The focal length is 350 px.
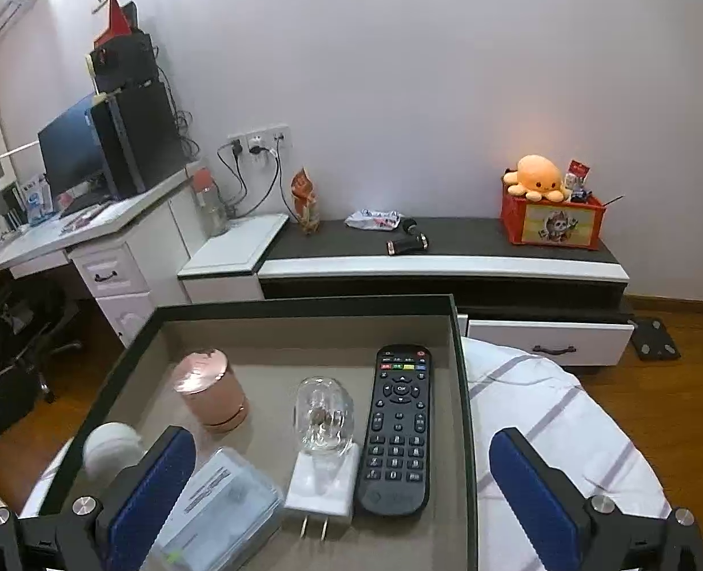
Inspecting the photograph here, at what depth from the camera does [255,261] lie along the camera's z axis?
1.094 metres

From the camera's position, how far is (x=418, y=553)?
16.0cm

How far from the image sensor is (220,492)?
0.572ft

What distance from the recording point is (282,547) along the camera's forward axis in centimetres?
17.0

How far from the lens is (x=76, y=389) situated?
4.248 feet

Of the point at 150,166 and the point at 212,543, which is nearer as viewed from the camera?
the point at 212,543

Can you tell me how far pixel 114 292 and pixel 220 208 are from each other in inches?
20.08

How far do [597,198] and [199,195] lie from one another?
1.503 meters

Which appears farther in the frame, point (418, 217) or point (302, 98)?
point (418, 217)

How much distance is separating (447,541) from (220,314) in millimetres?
263

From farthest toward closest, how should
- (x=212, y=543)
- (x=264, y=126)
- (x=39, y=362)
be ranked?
(x=39, y=362), (x=264, y=126), (x=212, y=543)

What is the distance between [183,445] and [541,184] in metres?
1.103

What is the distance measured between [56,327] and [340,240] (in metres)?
1.586

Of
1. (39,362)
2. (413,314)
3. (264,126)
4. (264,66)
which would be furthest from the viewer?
(39,362)

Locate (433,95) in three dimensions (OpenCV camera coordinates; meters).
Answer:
(0.272, -0.637, 1.030)

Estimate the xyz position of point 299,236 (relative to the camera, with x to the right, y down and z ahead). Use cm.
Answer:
(-18.5, -17.9, 126.0)

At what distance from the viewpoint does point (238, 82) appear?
107.4cm

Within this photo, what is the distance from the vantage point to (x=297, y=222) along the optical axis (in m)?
1.365

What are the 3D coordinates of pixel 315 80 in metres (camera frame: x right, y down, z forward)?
(-0.115, -0.706, 1.053)

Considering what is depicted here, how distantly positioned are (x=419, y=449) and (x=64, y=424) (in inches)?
67.24

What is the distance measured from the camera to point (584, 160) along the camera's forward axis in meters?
1.029

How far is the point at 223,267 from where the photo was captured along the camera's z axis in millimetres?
1093

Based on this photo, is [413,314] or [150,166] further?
[150,166]
